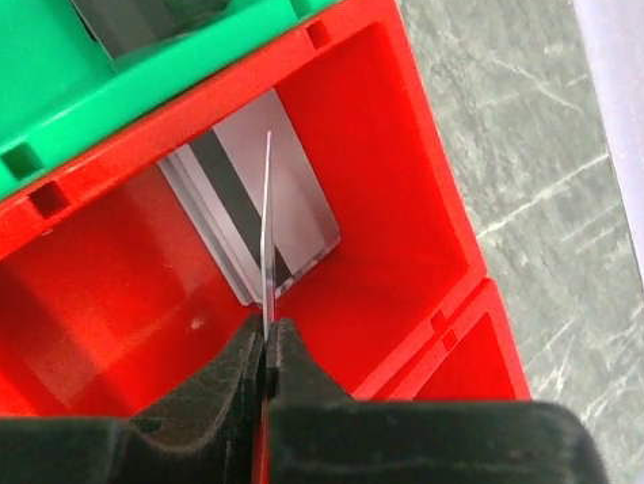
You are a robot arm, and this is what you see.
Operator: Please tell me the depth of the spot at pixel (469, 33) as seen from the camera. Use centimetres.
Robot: It's about 32.0cm away.
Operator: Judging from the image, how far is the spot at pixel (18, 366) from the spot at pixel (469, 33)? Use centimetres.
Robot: ~29.1cm
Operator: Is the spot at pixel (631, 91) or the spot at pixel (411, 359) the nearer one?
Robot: Pretty sure it's the spot at pixel (411, 359).
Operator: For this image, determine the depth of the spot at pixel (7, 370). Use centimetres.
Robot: Approximately 14.9cm.
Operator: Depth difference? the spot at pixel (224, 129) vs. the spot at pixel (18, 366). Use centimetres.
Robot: Looks like 5.5cm.
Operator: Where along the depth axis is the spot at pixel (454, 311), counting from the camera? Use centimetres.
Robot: It's roughly 21.0cm from the lens.
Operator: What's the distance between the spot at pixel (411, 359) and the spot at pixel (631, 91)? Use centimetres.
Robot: That's roughly 33.3cm.
